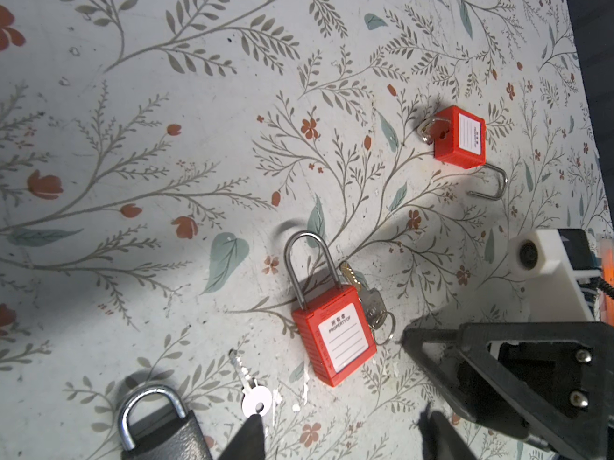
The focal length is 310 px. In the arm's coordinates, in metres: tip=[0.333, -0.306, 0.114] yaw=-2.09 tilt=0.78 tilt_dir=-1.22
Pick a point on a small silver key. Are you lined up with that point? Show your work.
Small silver key: pixel (251, 392)
Spot straight below the gripper: (244, 364)
Offset right in the picture: about 0.005 m
Offset up in the picture: about -0.015 m
Picture right, in the arm's axes = (cos(yaw), sin(yaw)) = (cos(-2.09), sin(-2.09)) = (-0.496, -0.868)
Picture up, in the arm's axes = (-sin(yaw), cos(yaw)) = (0.868, -0.496)
Move = offset right * picture right + offset up * picture up = 0.005 * (-0.496, -0.868) + (-0.015) * (0.868, -0.496) = (-0.015, 0.003) m
Target = tip + move = (0.333, -0.306) + (-0.015, 0.003) = (0.318, -0.303) m
Length of the move = sqrt((-0.015)^2 + 0.003^2) = 0.015 m
Lined up (within 0.02 m)? 0.015 < 0.02, so yes
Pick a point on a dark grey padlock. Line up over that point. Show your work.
Dark grey padlock: pixel (164, 450)
Spot straight below the gripper: (244, 364)
Offset right in the picture: about -0.039 m
Offset up in the picture: about -0.029 m
Picture right, in the arm's axes = (cos(yaw), sin(yaw)) = (cos(-2.09), sin(-2.09)) = (-0.496, -0.868)
Picture up, in the arm's axes = (-sin(yaw), cos(yaw)) = (0.868, -0.496)
Move = offset right * picture right + offset up * picture up = -0.039 * (-0.496, -0.868) + (-0.029) * (0.868, -0.496) = (-0.006, 0.048) m
Target = tip + move = (0.333, -0.306) + (-0.006, 0.048) = (0.327, -0.258) m
Length of the move = sqrt((-0.006)^2 + 0.048^2) = 0.048 m
Lined up to begin with (within 0.02 m)? 0.048 >= 0.02, so no
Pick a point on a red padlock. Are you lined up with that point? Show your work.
Red padlock: pixel (337, 342)
Spot straight below the gripper: (244, 364)
Offset right in the picture: about 0.050 m
Offset up in the picture: about 0.010 m
Picture right, in the arm's axes = (cos(yaw), sin(yaw)) = (cos(-2.09), sin(-2.09)) = (-0.496, -0.868)
Picture up, in the arm's axes = (-sin(yaw), cos(yaw)) = (0.868, -0.496)
Move = offset right * picture right + offset up * picture up = 0.050 * (-0.496, -0.868) + 0.010 * (0.868, -0.496) = (-0.016, -0.048) m
Target = tip + move = (0.333, -0.306) + (-0.016, -0.048) = (0.317, -0.354) m
Length of the move = sqrt((-0.016)^2 + (-0.048)^2) = 0.051 m
Lined up (within 0.02 m)? 0.051 >= 0.02, so no
